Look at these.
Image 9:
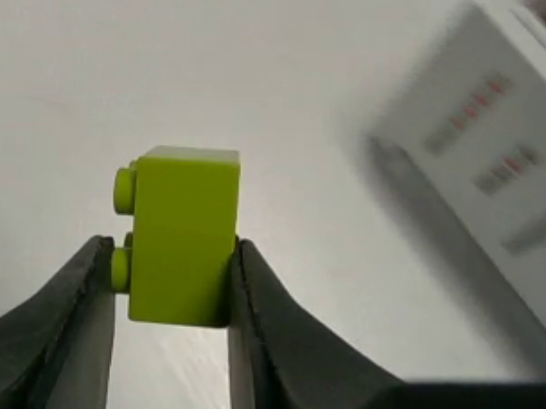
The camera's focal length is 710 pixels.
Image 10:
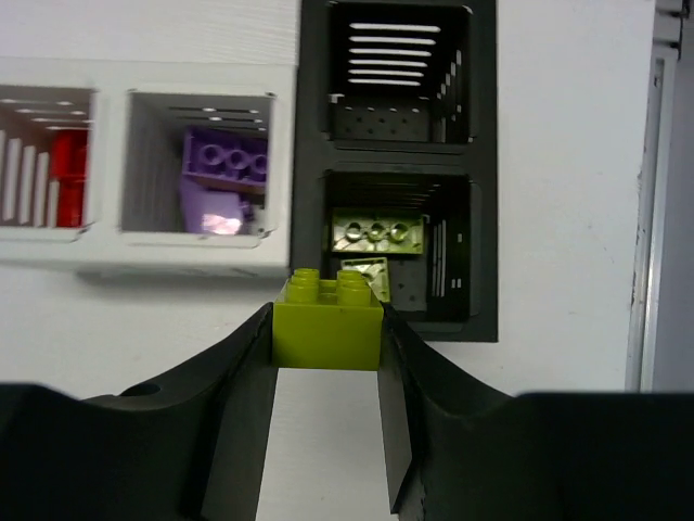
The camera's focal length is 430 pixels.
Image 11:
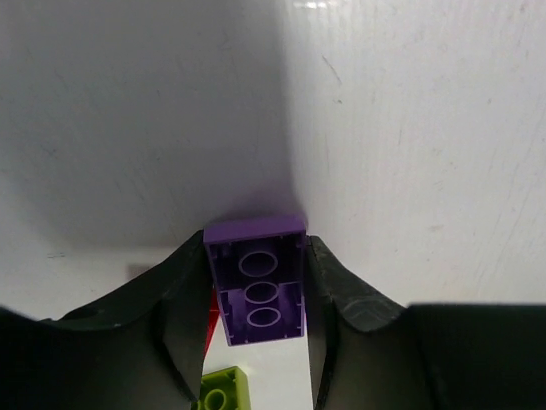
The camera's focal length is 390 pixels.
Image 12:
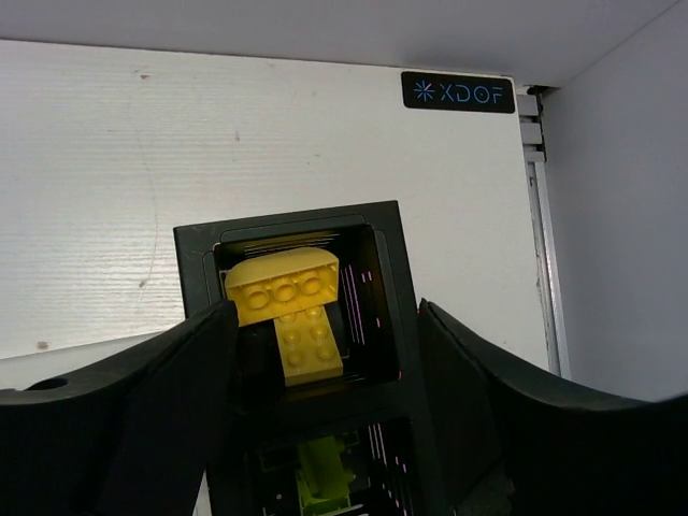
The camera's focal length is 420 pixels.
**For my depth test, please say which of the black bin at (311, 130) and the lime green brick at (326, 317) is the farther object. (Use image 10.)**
The black bin, by depth.

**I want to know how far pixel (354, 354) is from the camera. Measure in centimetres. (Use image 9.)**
About 8.9 centimetres from the camera.

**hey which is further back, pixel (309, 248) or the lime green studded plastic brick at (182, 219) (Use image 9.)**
Pixel (309, 248) is more distant.

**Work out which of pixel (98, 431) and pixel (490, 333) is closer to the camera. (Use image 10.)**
Pretty sure it's pixel (98, 431).

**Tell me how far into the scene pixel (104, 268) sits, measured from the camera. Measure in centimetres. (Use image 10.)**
Pixel (104, 268) sits about 24.4 centimetres away.

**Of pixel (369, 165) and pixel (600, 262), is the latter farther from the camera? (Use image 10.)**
Yes

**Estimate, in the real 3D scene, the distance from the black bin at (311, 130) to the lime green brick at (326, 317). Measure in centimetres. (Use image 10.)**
approx 12.9 centimetres

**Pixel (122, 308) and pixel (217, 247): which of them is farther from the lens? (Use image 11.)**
Pixel (217, 247) is the more distant one.

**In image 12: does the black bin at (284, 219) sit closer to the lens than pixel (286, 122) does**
Yes

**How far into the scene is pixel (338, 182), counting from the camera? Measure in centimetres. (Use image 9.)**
Depth: 39.5 centimetres.

